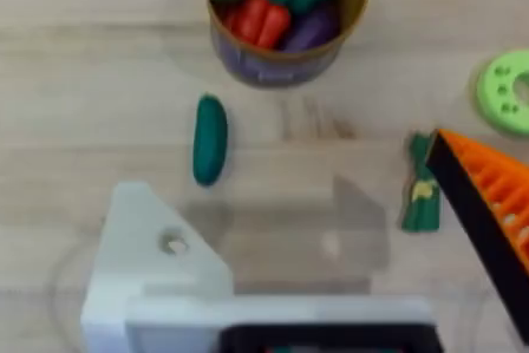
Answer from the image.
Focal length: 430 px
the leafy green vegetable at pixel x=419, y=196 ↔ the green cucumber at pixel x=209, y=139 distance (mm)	203
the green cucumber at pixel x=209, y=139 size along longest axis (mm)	88
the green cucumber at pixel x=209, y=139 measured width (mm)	33
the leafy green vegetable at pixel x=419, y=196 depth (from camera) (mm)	401
